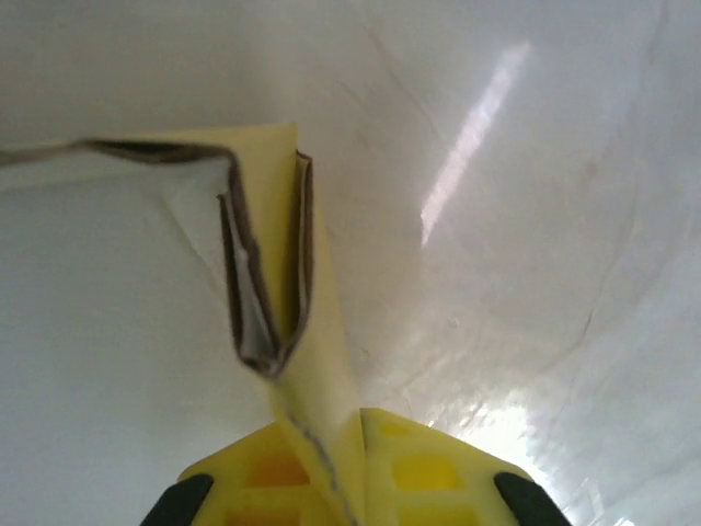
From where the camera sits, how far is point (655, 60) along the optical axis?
64 mm

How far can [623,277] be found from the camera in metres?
0.09

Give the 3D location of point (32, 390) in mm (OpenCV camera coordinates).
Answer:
(-73, 29, 99)

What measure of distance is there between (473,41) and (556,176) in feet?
0.09

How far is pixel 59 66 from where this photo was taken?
0.191ft

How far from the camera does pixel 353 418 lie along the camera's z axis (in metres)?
0.08

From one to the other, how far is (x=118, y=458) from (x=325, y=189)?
0.333 feet

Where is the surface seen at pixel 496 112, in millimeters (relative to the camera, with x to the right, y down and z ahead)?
(23, -24, 66)

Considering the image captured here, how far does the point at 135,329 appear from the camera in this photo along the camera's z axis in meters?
0.09

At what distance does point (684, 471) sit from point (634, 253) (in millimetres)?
106

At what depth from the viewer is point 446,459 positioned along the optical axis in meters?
0.07

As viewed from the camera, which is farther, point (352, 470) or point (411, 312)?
point (411, 312)

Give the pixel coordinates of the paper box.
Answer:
(319, 363)

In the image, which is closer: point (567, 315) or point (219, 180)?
point (219, 180)

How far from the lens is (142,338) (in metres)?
0.10

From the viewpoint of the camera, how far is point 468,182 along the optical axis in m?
0.07

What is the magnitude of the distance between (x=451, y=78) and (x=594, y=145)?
1.10 inches

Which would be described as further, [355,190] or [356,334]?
[356,334]
